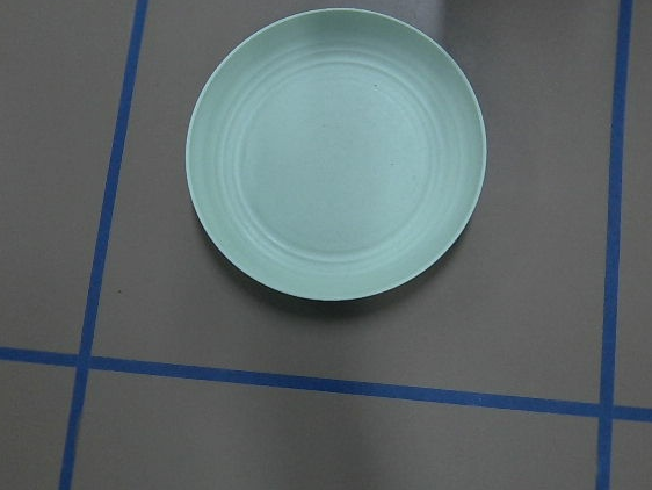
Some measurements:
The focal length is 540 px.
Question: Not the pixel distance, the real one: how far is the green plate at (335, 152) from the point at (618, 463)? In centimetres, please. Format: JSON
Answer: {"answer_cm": 32.6}

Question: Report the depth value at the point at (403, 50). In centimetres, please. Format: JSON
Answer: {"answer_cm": 42.8}

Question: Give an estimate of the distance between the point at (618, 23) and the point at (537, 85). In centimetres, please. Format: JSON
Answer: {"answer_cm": 8.6}

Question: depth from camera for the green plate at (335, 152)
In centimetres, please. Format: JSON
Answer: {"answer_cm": 43.8}

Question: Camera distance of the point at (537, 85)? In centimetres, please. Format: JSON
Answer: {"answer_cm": 43.5}

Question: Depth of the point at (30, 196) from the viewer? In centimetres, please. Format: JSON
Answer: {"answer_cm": 45.8}

